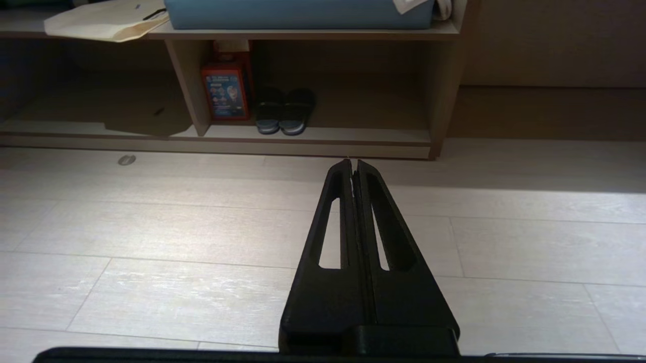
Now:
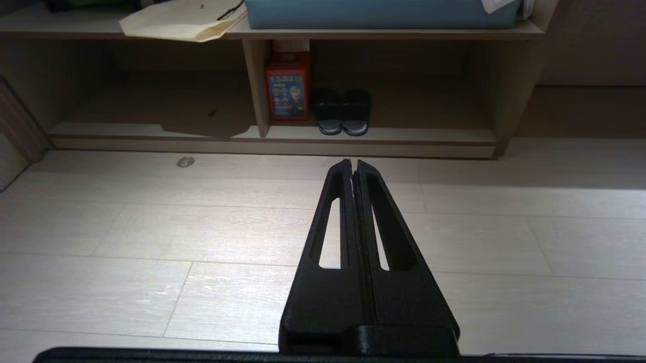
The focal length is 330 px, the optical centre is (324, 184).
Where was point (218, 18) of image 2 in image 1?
[144, 18]
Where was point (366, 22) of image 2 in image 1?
[284, 23]
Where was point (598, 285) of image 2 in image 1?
[506, 286]
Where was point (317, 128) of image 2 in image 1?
[255, 127]
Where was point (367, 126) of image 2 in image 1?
[304, 126]
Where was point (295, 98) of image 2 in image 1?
[233, 97]
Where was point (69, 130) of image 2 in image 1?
[14, 127]
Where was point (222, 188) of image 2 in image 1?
[156, 186]
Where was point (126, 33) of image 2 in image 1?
[47, 32]
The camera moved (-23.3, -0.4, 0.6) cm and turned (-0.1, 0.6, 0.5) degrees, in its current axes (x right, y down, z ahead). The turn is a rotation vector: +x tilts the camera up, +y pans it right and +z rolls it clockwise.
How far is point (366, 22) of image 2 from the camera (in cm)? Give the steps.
Same point in image 1: (284, 23)
Lens distortion: small
Corrected for the turn = (284, 23) rotated by (0.1, -0.6, -0.5) degrees = (279, 22)
Parallax in x = 279 - 366 = -87 px
Pixels from centre = 279 - 324 = -45 px
Depth = (focal length * move right - pixels from centre * move ahead) / parallax = (330 * (-23.3) - (-45) * 0.6) / (-87) = (-7689 - (-27)) / (-87) = -7662 / (-87) = 88.1 cm
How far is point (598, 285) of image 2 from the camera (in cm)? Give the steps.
Same point in image 1: (506, 286)
Lens distortion: small
Corrected for the turn = (506, 286) rotated by (0.1, -0.6, -0.5) degrees = (502, 283)
Parallax in x = 502 - 598 = -96 px
Pixels from centre = 502 - 324 = 178 px
Depth = (focal length * move right - pixels from centre * move ahead) / parallax = (330 * (-23.3) - 178 * 0.6) / (-96) = (-7689 - 106.8) / (-96) = -7795.8 / (-96) = 81.2 cm
